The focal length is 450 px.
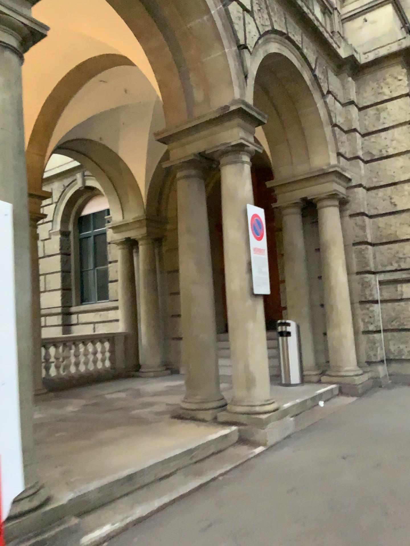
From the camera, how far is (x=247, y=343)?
16.2ft

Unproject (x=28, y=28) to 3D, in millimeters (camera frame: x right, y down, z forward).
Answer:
(-1143, -1553, 2945)

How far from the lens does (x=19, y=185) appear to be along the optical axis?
9.18ft

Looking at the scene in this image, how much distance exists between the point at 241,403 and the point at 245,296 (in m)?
1.15

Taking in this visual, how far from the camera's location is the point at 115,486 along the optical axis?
10.9 feet

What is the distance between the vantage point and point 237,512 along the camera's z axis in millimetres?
3180

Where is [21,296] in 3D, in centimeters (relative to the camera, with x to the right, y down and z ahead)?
(-110, 18, 274)

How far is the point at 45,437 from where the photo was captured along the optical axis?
14.3ft

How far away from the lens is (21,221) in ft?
9.14

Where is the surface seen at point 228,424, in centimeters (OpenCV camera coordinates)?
(26, 168, 484)

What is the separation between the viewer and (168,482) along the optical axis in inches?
144

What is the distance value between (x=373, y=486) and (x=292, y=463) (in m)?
0.76

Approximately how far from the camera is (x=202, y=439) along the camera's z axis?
4270mm

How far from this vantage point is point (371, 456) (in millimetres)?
4121

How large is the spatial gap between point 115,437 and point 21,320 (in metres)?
2.13

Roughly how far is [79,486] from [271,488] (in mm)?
1459
